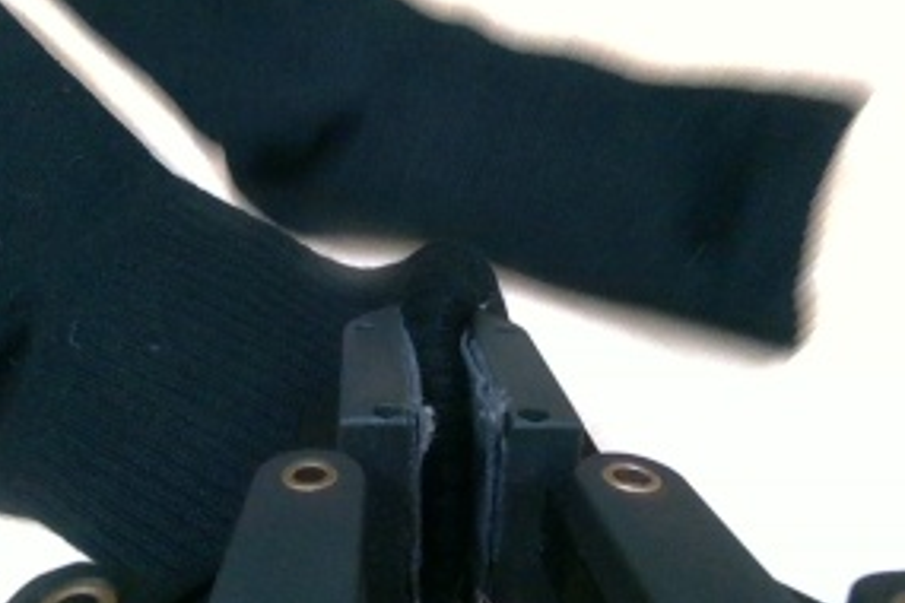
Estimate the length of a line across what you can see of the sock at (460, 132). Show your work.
Physical size ≈ 18.7 cm
Edges: (119, 46), (805, 220)
Apparent size = √((805 - 119)² + (220 - 46)²) = 708 px
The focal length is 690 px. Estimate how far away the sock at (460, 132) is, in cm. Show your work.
Distance from the camera = focal length · physical size / apparent size = 690 · 18.7 / 708 = 18.2 cm
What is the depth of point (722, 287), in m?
0.154
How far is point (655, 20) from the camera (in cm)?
19.7
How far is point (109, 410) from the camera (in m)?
0.115
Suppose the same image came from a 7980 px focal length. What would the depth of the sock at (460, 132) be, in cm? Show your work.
Distance from the camera = focal length · physical size / apparent size = 7980 · 18.7 / 708 = 210.8 cm
